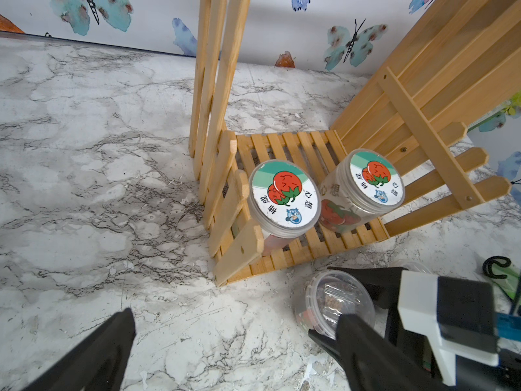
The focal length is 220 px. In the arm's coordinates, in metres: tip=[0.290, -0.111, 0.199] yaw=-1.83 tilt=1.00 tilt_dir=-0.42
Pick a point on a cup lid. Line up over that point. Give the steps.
Cup lid: pixel (378, 181)
Spot straight below the gripper: (195, 328)
Gap right in the picture ≈ 0.200 m
Gap up in the picture ≈ 0.147 m
Picture right, in the arm's axes = (cos(yaw), sin(yaw)) = (cos(-1.83), sin(-1.83)) = (-0.256, -0.967)
Picture up, in the arm's axes = (-sin(yaw), cos(yaw)) = (0.967, -0.256)
Move = gap right * picture right + gap up * picture up = 0.200 * (-0.256, -0.967) + 0.147 * (0.967, -0.256) = (0.091, -0.231) m
New position = tip + move = (0.290, -0.111) + (0.091, -0.231) = (0.381, -0.342) m
Distance to move = sqrt(0.091^2 + (-0.231)^2) = 0.248 m
Lined up already (within 0.02 m)? 0.248 >= 0.02, so no
